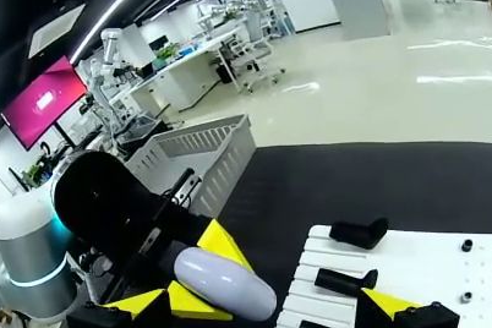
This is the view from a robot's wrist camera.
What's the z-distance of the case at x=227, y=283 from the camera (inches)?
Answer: 4.5 in
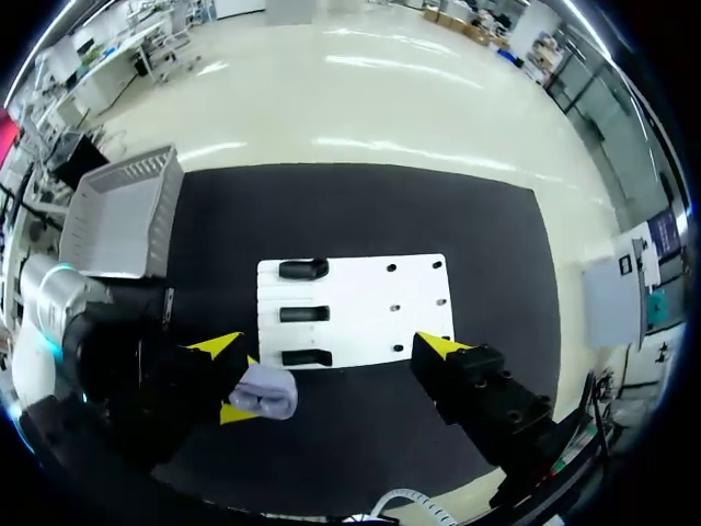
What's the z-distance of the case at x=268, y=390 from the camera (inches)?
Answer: 5.2 in
